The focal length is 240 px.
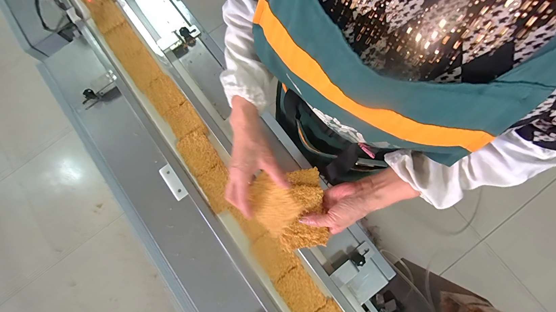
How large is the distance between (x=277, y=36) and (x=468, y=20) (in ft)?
0.511

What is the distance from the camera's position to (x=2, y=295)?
3.983ft

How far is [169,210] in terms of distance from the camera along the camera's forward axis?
1.698 ft

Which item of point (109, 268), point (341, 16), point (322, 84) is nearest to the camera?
point (341, 16)

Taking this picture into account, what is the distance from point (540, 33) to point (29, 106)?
6.033ft

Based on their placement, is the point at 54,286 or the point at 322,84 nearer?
the point at 322,84

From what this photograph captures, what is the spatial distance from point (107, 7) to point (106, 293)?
4.156 feet

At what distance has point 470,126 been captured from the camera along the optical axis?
18.7cm

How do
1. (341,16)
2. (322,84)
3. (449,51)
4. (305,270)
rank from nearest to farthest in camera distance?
1. (449,51)
2. (341,16)
3. (322,84)
4. (305,270)

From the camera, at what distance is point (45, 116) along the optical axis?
1291mm

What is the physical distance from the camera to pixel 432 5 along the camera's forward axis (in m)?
0.149

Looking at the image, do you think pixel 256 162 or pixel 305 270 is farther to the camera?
pixel 305 270

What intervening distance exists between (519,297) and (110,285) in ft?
7.167

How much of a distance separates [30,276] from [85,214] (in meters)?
0.406

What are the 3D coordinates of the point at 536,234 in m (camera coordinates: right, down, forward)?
(1.677, 0.513, 1.556)

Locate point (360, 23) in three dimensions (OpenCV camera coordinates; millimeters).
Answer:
(63, -102, 184)

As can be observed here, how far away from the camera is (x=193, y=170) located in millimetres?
525

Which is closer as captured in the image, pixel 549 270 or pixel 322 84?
pixel 322 84

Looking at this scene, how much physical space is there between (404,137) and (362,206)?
181 mm

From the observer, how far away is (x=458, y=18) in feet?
0.478

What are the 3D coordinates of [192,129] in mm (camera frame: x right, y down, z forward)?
(-192, -59, 536)

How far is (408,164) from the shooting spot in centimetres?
33.5

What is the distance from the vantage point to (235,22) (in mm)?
349
